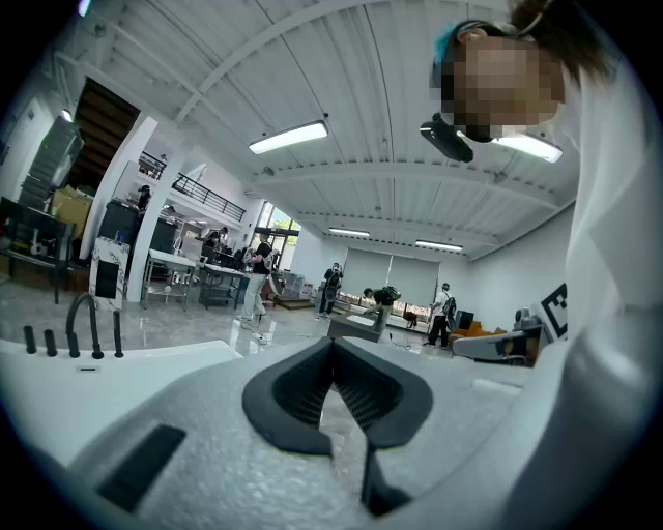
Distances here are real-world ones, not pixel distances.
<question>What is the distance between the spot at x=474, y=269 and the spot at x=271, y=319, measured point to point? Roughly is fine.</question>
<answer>~20 ft</answer>
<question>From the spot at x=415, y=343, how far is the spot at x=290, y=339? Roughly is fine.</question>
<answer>~11 ft</answer>
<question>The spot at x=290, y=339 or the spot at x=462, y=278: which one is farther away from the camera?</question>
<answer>the spot at x=462, y=278</answer>
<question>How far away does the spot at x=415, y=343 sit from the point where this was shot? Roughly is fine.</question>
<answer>~12 ft</answer>
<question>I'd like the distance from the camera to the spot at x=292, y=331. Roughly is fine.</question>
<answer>~9 ft</answer>
